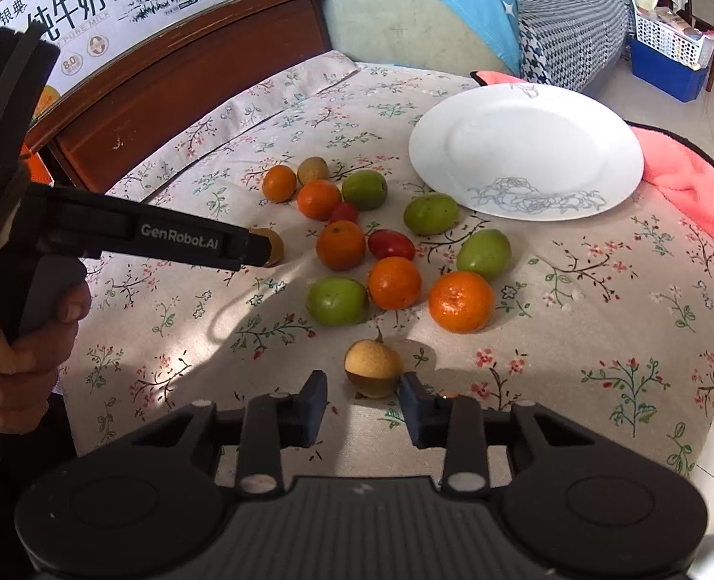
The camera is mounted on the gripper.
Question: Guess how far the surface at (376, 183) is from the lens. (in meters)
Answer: 0.243

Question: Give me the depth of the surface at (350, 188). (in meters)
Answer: 0.247

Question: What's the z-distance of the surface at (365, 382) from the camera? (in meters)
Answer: 0.162

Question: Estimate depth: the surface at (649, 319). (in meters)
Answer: 0.159

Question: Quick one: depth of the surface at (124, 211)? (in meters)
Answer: 0.107

